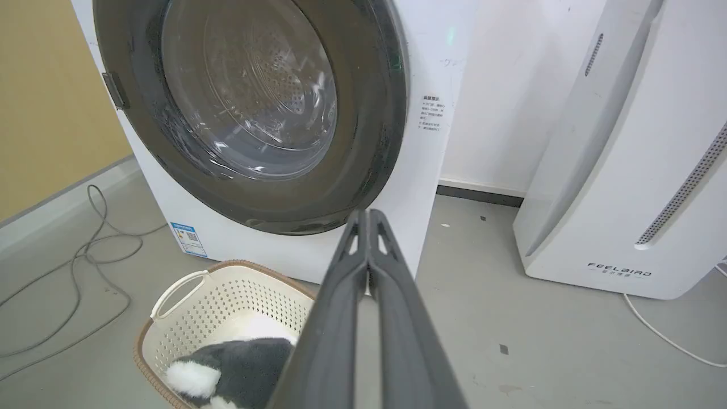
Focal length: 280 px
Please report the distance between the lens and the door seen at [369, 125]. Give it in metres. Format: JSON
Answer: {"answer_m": 0.360}
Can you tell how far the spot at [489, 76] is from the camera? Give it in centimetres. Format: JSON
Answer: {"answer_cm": 79.4}
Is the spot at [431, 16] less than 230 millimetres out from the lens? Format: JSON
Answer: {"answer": false}
